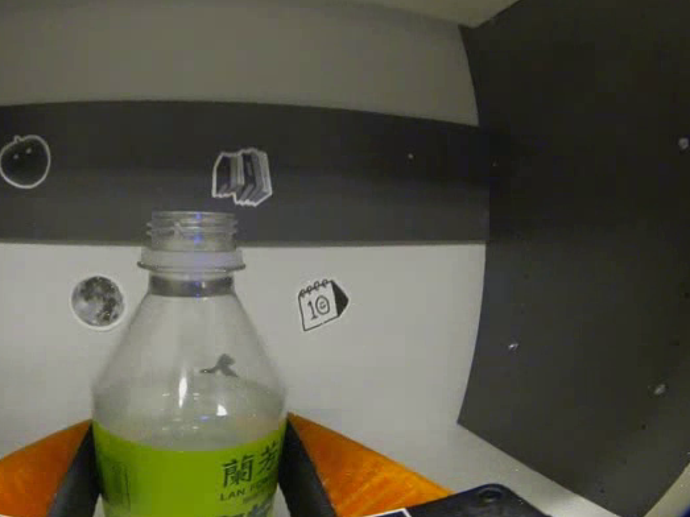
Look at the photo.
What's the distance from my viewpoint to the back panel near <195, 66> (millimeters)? 273 mm
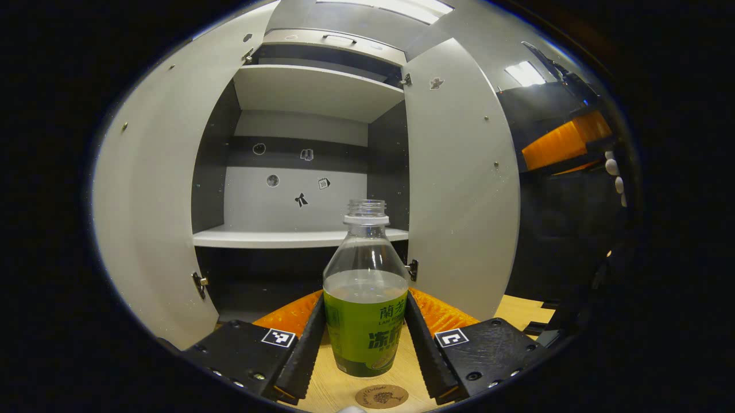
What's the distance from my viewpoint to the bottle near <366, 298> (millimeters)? 95 mm
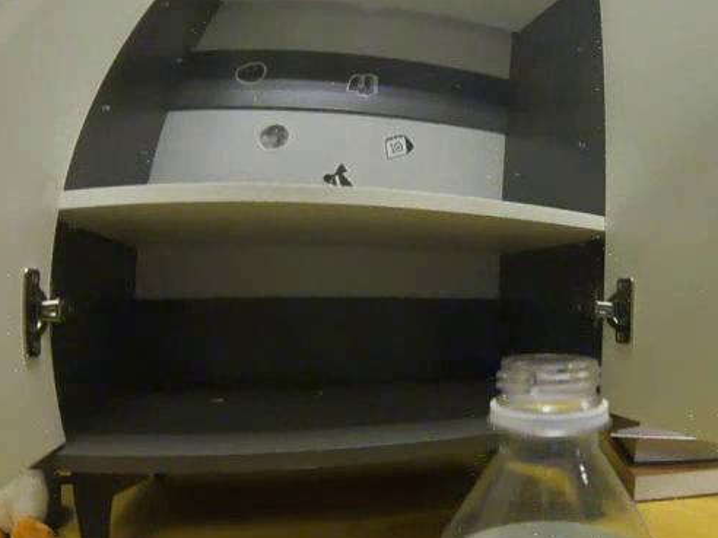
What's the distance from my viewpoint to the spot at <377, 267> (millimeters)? 602 mm
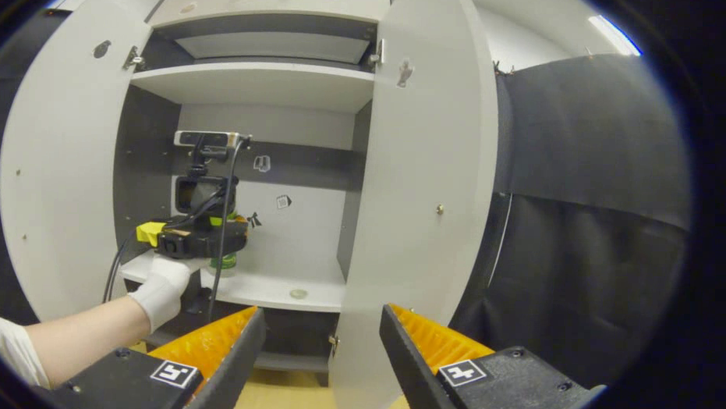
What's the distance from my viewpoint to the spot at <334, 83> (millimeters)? 414 mm
